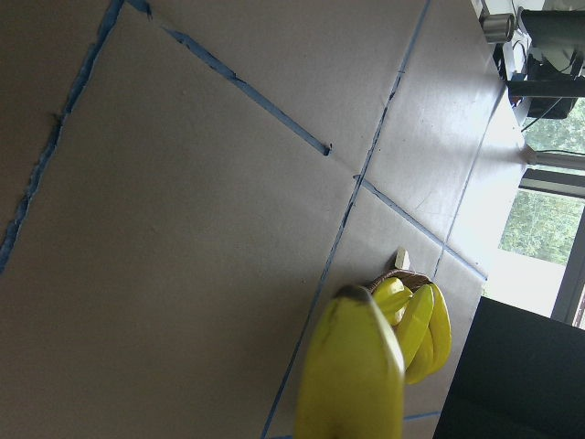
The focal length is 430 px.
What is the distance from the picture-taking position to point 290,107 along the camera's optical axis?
0.483 metres

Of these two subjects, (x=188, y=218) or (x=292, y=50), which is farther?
(x=292, y=50)

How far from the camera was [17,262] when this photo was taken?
12.25 inches

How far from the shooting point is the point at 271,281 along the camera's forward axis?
1.726 feet

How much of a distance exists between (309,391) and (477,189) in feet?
3.267

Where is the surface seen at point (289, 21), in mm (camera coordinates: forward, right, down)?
(453, -4, -214)

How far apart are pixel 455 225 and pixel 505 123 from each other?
1.037 ft

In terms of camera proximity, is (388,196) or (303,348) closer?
(303,348)

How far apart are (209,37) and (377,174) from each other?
351 millimetres

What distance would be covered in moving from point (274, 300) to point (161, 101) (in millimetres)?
282

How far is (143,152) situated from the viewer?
0.364 metres

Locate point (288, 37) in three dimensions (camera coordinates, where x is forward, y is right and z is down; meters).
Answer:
(0.457, -0.005, -0.198)

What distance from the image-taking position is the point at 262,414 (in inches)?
22.71

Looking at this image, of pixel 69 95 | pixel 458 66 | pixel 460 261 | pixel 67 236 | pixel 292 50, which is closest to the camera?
pixel 69 95

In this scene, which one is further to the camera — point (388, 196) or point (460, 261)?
point (460, 261)

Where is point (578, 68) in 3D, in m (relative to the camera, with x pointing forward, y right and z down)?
(1.079, 0.729, -0.393)

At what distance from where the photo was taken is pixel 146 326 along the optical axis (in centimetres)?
40.7

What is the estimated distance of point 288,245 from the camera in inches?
21.10

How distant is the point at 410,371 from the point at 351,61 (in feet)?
1.662

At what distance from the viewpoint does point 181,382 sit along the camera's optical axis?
45.6 centimetres

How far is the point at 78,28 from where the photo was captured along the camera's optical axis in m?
0.306

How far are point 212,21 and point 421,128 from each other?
17.76 inches

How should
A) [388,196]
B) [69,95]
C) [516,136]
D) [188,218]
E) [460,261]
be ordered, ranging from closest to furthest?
1. [69,95]
2. [188,218]
3. [388,196]
4. [460,261]
5. [516,136]
